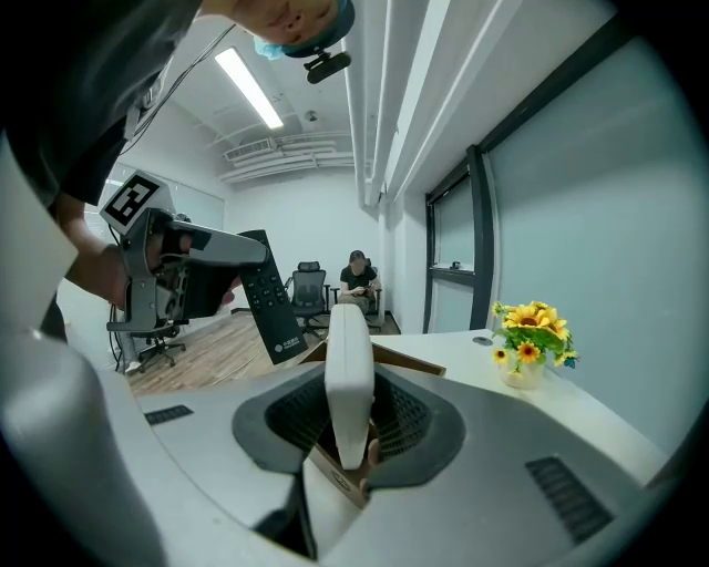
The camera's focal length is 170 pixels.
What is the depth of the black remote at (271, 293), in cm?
18.7
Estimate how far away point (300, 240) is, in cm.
298.5
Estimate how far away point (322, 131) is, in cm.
219.0
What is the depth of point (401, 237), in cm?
201.6
